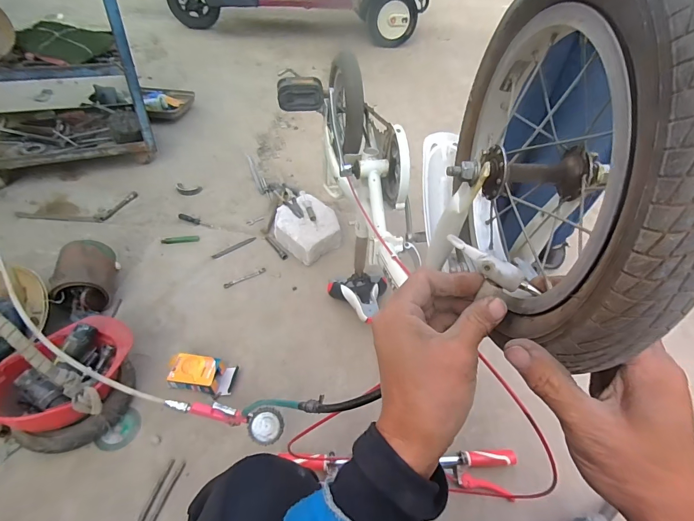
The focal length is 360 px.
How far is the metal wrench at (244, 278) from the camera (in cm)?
115.2
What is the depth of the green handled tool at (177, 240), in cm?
126.5
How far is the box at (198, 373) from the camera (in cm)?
91.0
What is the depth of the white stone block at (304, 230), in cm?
126.3
